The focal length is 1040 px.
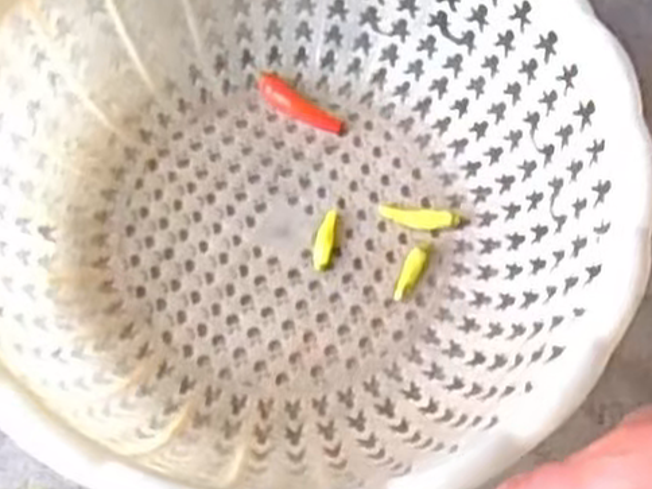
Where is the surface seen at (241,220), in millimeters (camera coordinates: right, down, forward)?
(-47, -14, 583)

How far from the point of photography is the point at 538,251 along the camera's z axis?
554mm

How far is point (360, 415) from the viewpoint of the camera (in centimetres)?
53.8

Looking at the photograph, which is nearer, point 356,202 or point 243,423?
point 243,423

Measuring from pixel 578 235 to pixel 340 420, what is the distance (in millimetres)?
152

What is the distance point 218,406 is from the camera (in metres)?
0.540

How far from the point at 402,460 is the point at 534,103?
208mm

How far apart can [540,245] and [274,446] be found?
0.571 feet

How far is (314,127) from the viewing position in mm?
606

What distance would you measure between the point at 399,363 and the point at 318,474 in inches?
3.34

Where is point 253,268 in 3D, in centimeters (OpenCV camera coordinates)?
(-3.9, 1.3, 57.1)

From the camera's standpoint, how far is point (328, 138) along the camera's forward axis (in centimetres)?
60.4

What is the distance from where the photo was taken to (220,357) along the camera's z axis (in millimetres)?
551

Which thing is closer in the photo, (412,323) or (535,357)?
(535,357)

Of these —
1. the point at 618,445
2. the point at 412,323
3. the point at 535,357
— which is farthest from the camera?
the point at 412,323

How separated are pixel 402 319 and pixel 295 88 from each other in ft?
0.527

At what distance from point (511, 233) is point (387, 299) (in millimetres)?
78

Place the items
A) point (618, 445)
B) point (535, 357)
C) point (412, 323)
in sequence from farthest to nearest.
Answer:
point (412, 323) → point (535, 357) → point (618, 445)

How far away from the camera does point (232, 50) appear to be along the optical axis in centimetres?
62.3

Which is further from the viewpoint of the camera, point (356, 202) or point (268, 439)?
point (356, 202)

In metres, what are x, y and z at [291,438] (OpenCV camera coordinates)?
(-0.017, 0.097, 0.531)

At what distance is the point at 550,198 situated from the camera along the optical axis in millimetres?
557

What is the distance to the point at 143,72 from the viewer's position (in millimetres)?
606
